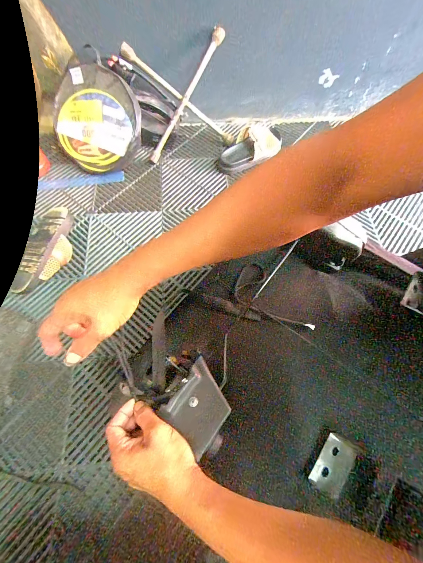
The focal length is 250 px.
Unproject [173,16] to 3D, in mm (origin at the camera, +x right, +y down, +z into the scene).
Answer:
(-97, -680, 633)

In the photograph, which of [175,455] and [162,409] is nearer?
[175,455]

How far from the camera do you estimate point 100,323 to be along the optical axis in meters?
0.281

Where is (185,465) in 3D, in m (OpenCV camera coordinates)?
(-0.029, 0.205, 0.274)

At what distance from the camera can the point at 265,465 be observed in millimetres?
335

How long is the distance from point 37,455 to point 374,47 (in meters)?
1.320

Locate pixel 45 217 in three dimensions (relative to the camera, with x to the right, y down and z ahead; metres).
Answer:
(-0.430, -0.167, 0.639)

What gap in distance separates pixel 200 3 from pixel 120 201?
19.35 inches

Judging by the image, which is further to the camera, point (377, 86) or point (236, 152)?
point (377, 86)

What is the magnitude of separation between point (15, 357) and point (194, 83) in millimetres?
929

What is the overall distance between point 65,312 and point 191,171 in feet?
2.028

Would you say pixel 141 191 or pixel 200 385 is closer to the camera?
pixel 200 385

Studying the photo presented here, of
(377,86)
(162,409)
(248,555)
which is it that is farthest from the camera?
(377,86)

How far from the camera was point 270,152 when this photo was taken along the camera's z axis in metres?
0.776

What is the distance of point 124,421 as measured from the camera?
0.325 metres

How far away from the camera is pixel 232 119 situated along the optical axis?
0.866m

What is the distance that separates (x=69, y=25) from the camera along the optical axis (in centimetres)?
60.1

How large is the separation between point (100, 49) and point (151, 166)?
0.297 metres

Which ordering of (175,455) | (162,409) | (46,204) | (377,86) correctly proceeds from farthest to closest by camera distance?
(377,86) > (46,204) > (162,409) > (175,455)

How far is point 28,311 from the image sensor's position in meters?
0.576

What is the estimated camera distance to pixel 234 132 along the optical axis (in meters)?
0.824

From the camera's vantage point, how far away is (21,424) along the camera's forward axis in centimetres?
49.4

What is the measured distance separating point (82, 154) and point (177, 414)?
77.2cm
